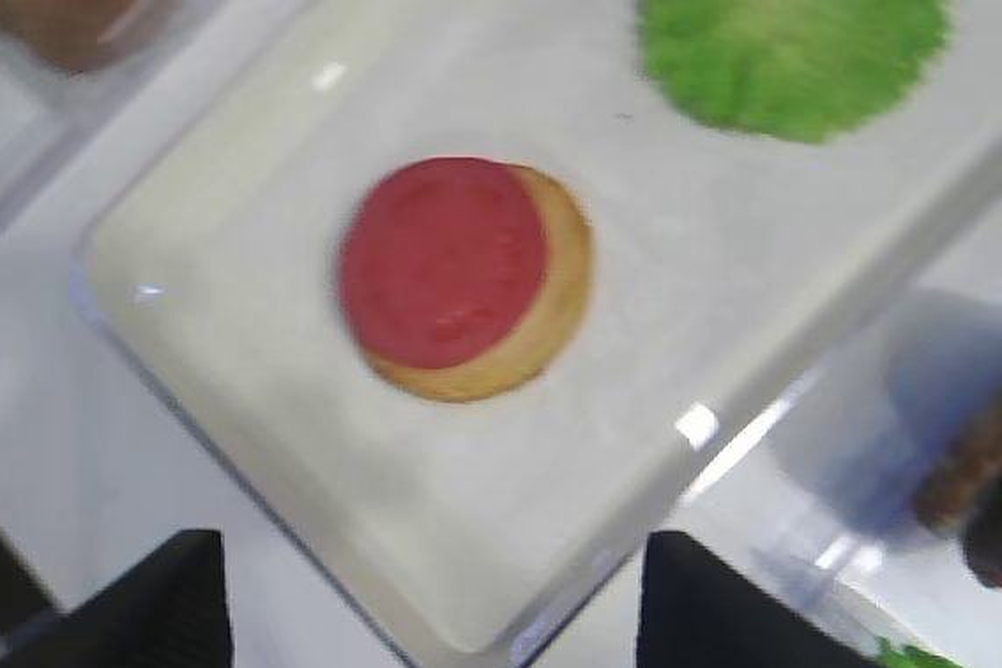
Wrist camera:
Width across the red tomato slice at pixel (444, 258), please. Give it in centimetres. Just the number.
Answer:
7.9
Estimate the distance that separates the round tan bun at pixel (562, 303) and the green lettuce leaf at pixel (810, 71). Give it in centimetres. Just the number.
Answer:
13.4
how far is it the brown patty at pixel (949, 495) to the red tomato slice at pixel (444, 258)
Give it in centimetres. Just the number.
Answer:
19.4
